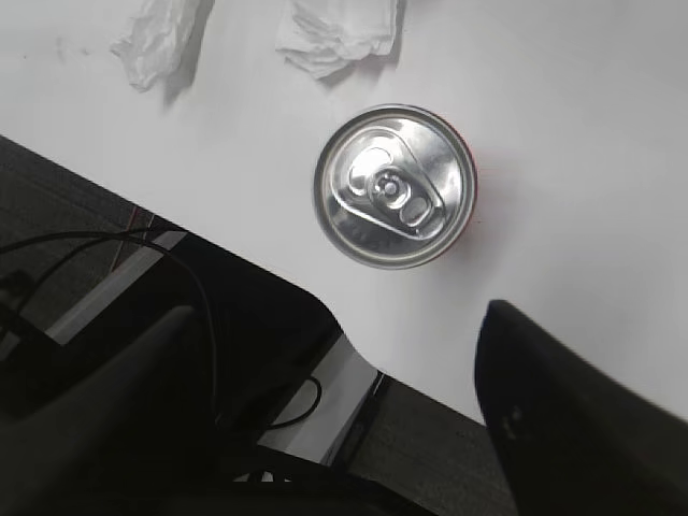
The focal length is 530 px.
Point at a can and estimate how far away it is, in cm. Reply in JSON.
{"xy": [395, 188], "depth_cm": 17.2}
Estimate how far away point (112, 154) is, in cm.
35.8
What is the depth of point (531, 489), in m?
0.09
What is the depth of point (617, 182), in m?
0.29
